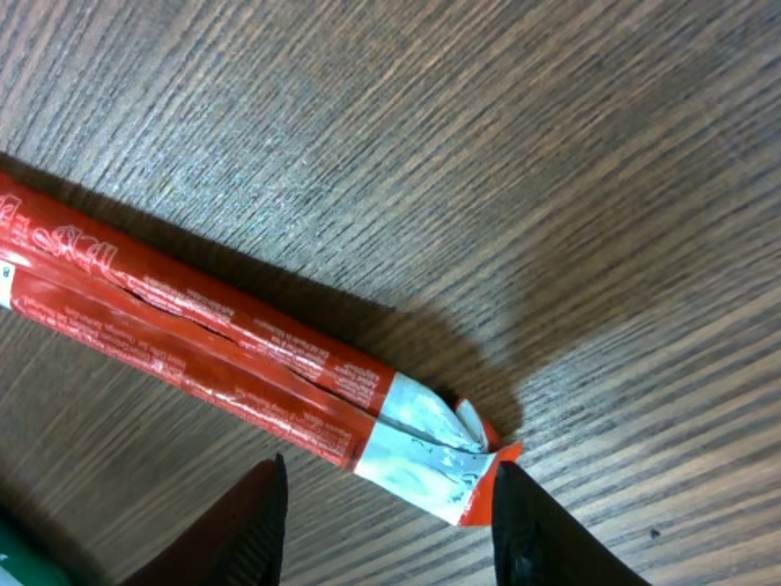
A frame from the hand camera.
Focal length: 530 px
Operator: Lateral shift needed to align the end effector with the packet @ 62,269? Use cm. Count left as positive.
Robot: 6.7
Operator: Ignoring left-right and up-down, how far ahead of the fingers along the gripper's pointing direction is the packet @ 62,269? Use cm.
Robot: 2.7
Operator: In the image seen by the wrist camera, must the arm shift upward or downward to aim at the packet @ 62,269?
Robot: up
